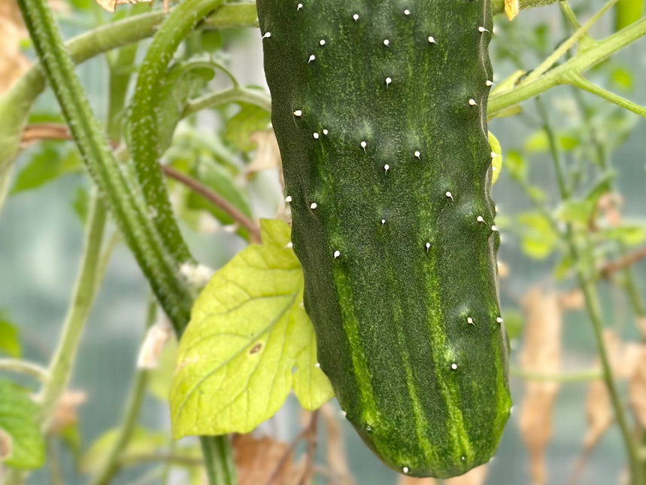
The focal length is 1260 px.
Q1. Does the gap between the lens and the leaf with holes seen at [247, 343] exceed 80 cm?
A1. Nope.

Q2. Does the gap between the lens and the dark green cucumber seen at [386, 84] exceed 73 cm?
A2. Nope.

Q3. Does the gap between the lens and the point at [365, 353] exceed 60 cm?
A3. Nope.

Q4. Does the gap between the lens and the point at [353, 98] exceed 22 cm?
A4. Yep.

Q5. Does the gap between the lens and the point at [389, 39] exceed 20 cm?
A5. Yep.

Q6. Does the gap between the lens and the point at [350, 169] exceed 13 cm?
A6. Yep.

